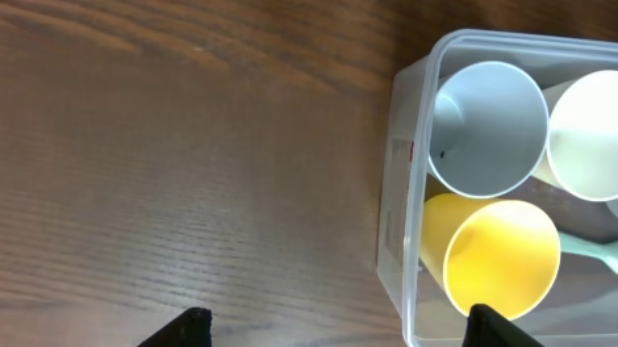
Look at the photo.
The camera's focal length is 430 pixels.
(1) L/R offset to the yellow cup at (491, 239) from the tips? Roughly is fine.
Solution: right: 11 cm
(2) Teleop check — nudging the hand 7 cm forward, would it still be short of the yellow cup at (491, 239)?
Solution: yes
